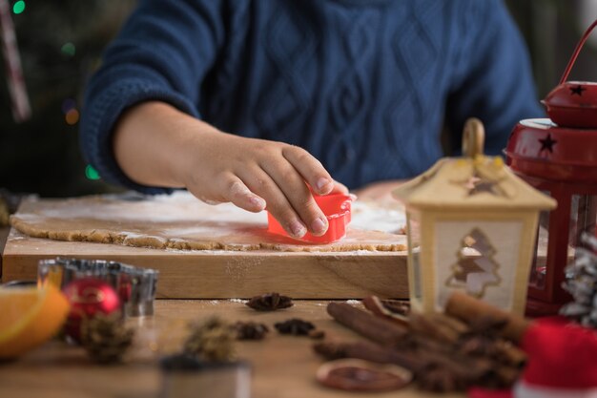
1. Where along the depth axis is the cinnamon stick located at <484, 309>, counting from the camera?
85.2 cm
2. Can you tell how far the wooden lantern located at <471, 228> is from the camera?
86.1 cm
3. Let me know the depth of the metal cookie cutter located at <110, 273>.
90.8 cm
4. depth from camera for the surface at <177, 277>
102.7 cm
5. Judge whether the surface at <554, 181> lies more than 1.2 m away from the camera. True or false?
false
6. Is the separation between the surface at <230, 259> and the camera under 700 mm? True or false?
false
